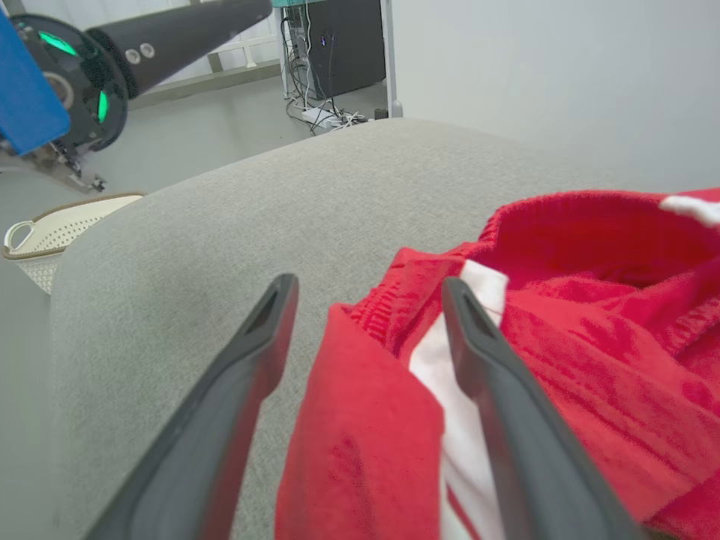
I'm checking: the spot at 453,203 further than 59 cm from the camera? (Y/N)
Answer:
N
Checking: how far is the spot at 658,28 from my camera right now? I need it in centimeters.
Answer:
46.4 cm
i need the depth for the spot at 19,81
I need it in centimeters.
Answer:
10.1 cm
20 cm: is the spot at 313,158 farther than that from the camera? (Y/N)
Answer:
Y
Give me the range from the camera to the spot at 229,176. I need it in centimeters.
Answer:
34.7 cm
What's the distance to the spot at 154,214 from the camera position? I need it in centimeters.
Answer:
30.7 cm
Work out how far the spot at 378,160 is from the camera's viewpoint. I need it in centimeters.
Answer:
34.7 cm
